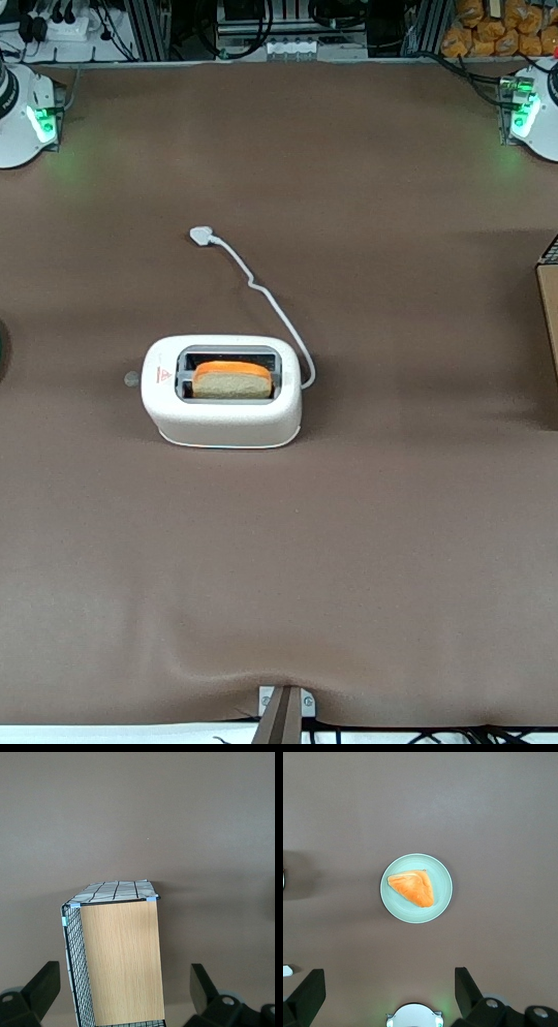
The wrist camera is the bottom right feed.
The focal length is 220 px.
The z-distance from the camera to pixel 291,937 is 65.7 cm.
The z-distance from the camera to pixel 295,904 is 63.3 cm.
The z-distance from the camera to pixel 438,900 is 63.8 cm.
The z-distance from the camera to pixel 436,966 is 70.0 cm.
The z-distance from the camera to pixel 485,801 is 59.1 cm.
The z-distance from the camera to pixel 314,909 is 63.8 cm.
